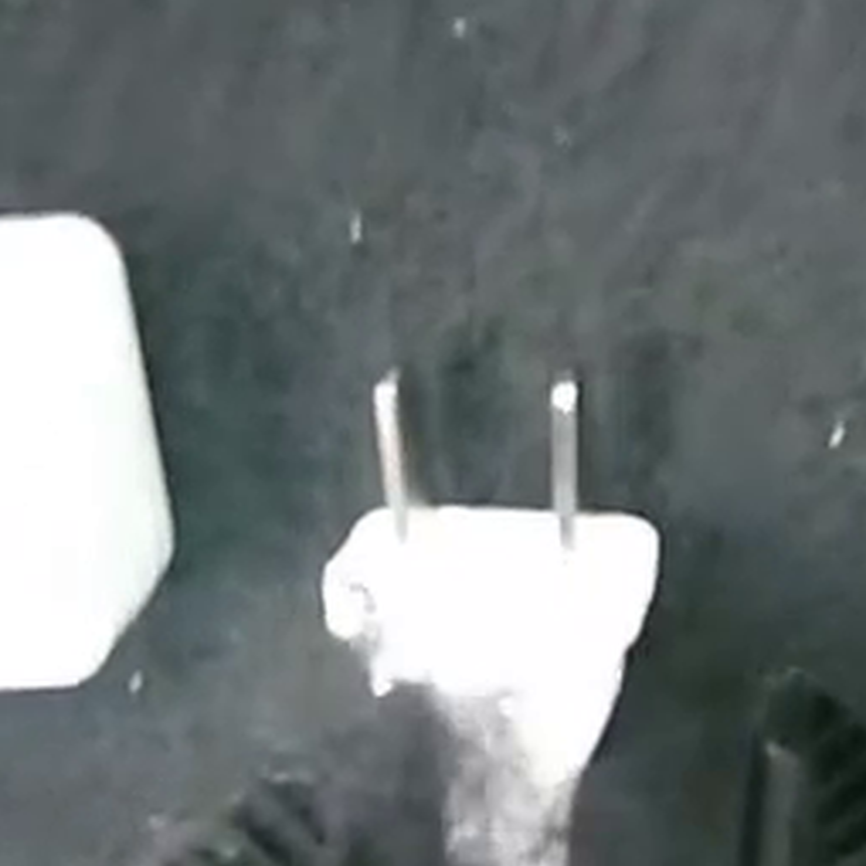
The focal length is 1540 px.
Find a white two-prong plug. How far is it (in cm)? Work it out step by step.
Location: (511, 612)
Edge pixels: (322, 603), (616, 686)
Span in pixels = sqrt((616 - 322)^2 + (686 - 603)^2) = 305 px
True span: about 2.4 cm
Distance from the camera = focal length * true span / span in pixels = 1540 * 2.4 / 305 = 12.1 cm
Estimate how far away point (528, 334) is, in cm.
11.6
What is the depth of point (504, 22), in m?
0.107
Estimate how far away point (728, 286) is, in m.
0.114
